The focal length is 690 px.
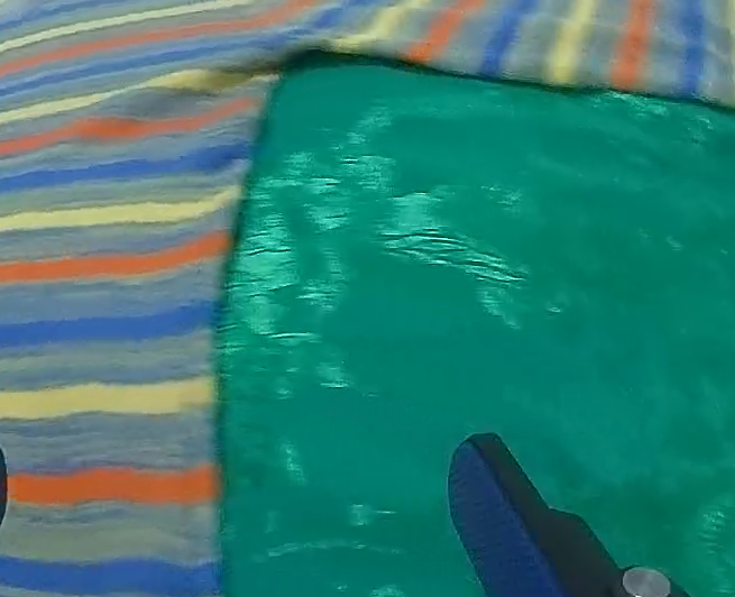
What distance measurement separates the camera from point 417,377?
0.198 metres

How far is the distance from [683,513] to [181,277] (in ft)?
0.567

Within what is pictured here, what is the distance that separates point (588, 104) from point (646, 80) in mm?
33

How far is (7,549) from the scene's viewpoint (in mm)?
166

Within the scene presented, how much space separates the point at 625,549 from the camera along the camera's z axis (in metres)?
0.165

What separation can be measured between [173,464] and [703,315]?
0.556ft

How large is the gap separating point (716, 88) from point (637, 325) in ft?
0.417

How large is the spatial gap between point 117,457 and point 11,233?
112 millimetres

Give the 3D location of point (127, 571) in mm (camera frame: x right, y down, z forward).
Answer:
(-60, 74, 164)

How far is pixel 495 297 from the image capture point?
0.213 m

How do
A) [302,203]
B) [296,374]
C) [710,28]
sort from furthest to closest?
[710,28], [302,203], [296,374]

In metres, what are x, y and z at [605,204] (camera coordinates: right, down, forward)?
(0.085, -0.031, 0.232)

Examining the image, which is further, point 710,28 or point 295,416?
point 710,28

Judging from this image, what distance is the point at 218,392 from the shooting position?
0.649 feet

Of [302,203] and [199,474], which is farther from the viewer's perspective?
[302,203]

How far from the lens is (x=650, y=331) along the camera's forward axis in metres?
0.204

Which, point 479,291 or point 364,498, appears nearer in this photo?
point 364,498

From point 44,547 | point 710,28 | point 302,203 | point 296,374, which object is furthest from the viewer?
point 710,28

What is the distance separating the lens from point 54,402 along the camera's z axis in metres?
0.195

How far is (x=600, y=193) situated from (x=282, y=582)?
0.543ft

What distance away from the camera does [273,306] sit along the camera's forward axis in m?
0.215

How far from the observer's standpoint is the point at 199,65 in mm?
291

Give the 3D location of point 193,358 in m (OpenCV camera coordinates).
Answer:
(-0.052, 0.019, 0.204)
